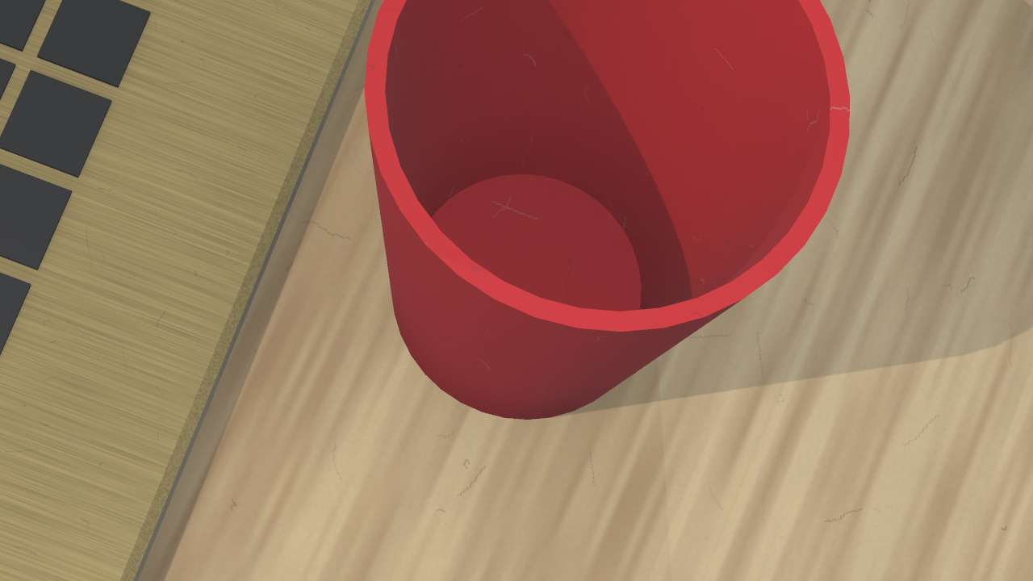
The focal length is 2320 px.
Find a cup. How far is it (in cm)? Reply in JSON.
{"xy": [591, 179], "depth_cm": 43.9}
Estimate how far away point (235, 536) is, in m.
0.424
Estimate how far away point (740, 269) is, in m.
0.357
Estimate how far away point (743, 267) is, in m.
0.354
